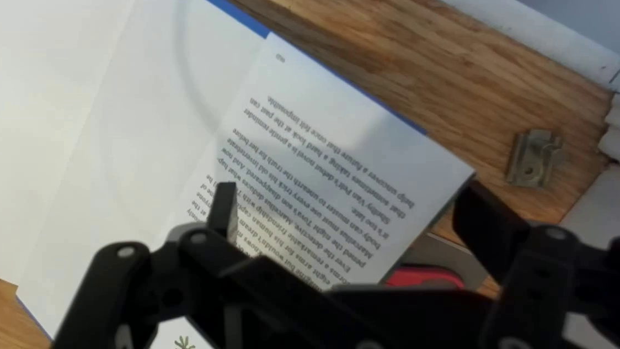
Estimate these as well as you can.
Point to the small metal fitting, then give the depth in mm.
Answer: (x=532, y=163), 235mm
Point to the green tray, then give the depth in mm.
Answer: not in this picture
